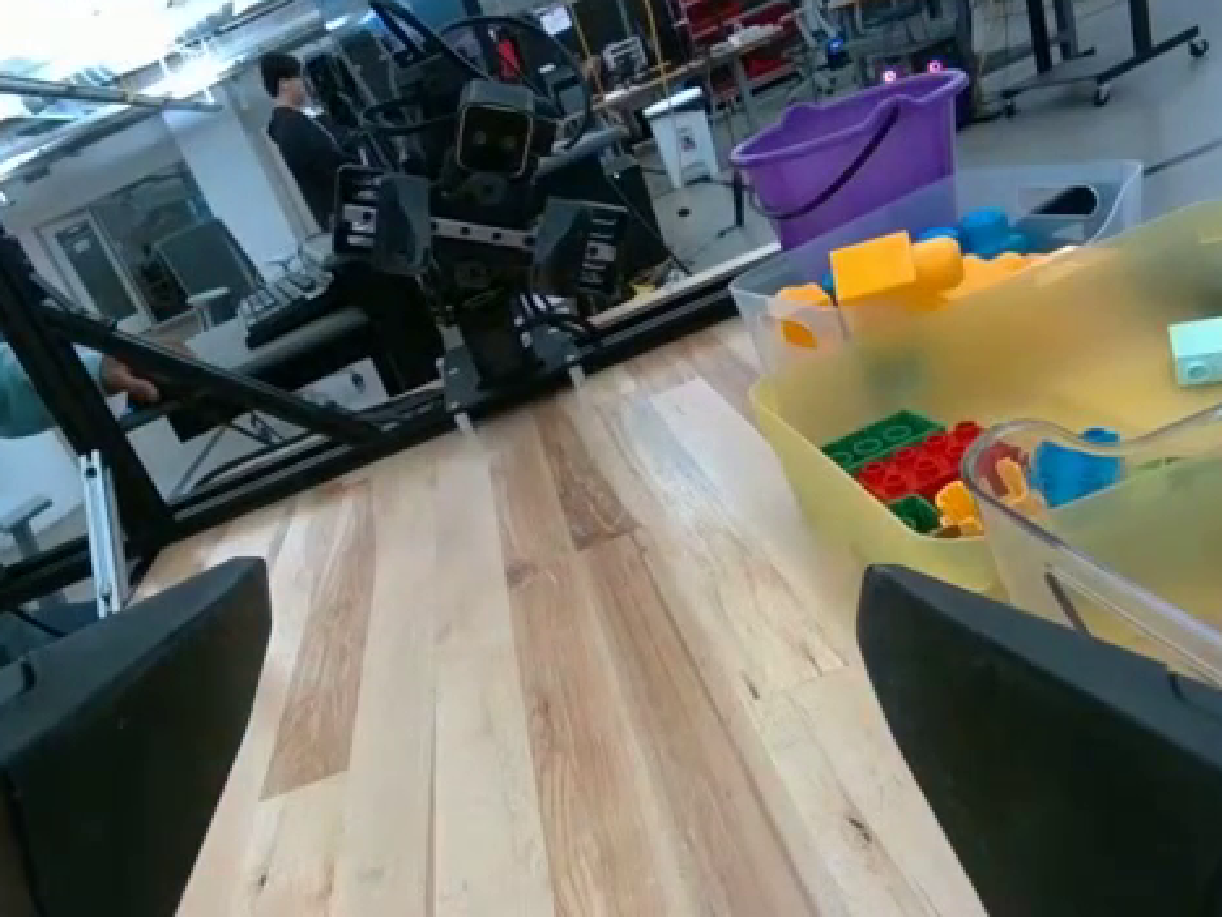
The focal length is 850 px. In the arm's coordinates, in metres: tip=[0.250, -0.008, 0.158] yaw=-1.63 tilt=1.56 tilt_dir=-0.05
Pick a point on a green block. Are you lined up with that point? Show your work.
Green block: at (902, 429)
Going straight down, the gripper lands: below the picture
Gap right in the picture ~ 0.148 m
Gap up in the picture ~ 0.307 m
Picture right, in the arm's axes = (cos(yaw), sin(yaw)) = (cos(-1.63), sin(-1.63)) = (-0.059, -0.998)
Picture up, in the arm's axes = (-sin(yaw), cos(yaw)) = (0.998, -0.059)
Move = gap right * picture right + gap up * picture up = 0.148 * (-0.059, -0.998) + 0.307 * (0.998, -0.059) = (0.298, -0.166) m
Goal = tip + move = (0.250, -0.008) + (0.298, -0.166) = (0.548, -0.174) m
Distance to move = sqrt(0.298**2 + (-0.166)**2) = 0.341 m
Lined up (within 0.02 m)? 0.341 >= 0.02, so no
